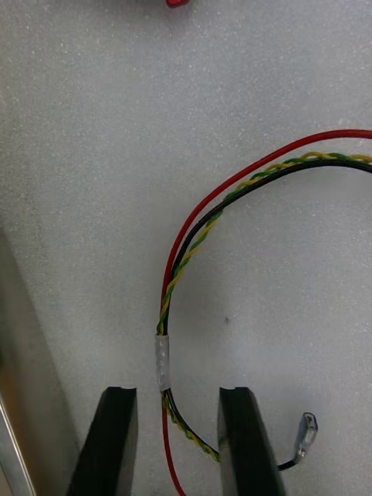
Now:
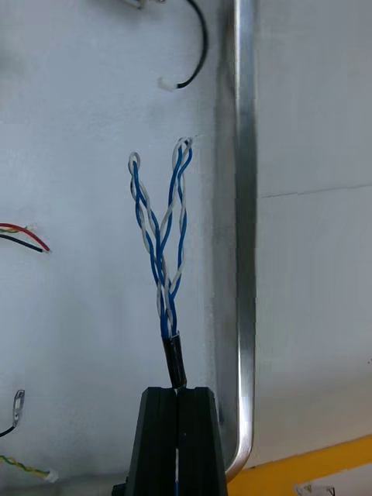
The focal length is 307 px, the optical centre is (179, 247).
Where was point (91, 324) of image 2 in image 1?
out of view
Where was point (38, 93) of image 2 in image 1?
out of view
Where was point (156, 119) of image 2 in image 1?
out of view
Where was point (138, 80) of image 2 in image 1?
out of view
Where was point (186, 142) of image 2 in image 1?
out of view
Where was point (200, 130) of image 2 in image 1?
out of view
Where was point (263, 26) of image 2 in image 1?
out of view
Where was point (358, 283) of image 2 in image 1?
out of view
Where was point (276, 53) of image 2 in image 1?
out of view
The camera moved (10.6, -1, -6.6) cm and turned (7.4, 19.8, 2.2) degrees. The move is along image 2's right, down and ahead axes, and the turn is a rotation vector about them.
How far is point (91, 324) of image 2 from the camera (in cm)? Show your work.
Same point in image 1: out of view, so can't triangulate
Depth ≈ 18.8 cm
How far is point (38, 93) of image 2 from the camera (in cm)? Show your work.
Same point in image 1: out of view, so can't triangulate
Depth ≈ 15.8 cm
